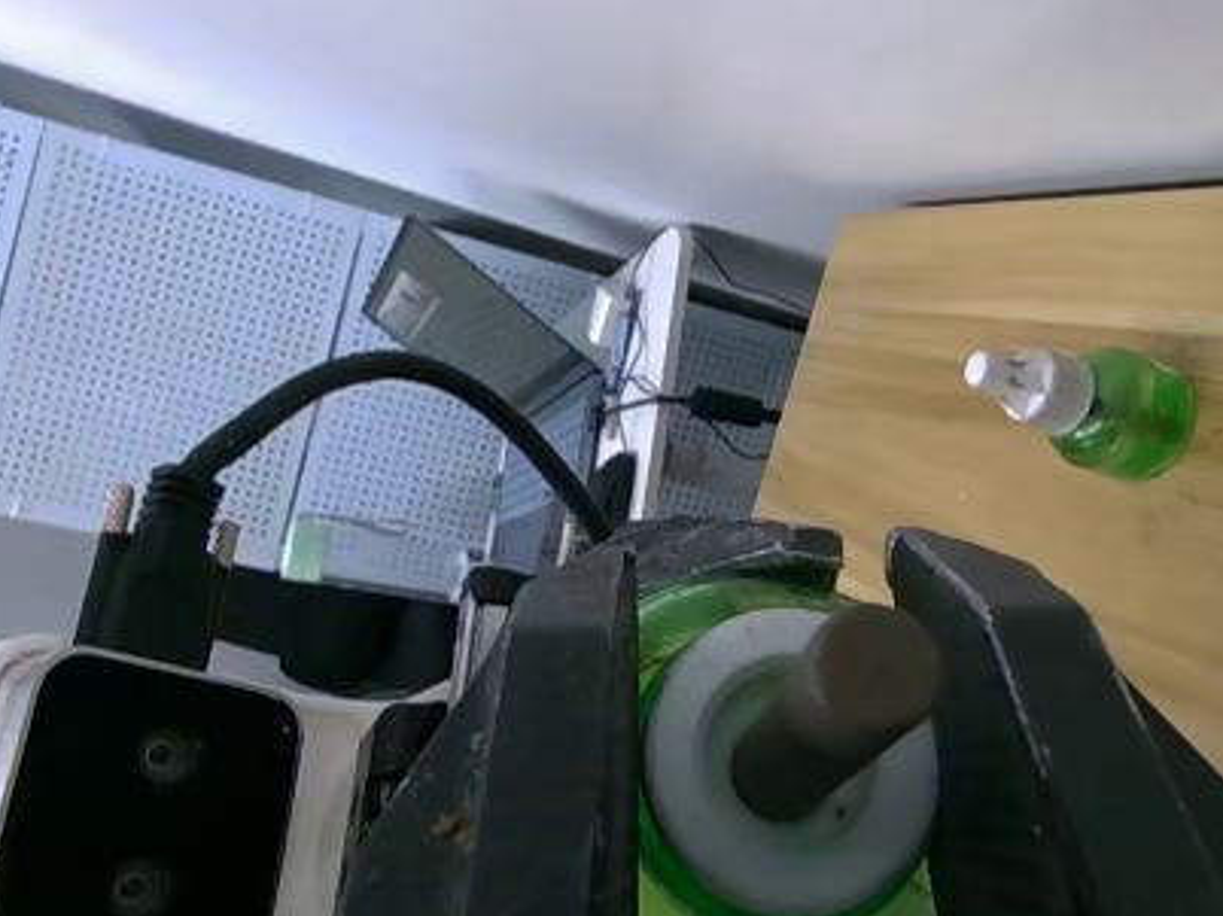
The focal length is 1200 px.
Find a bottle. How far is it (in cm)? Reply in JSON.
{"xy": [1111, 409], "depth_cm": 40.4}
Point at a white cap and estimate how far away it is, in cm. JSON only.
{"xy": [1045, 388], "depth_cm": 40.0}
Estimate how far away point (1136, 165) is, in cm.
53.8
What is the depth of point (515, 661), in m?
0.077
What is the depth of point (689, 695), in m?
0.083
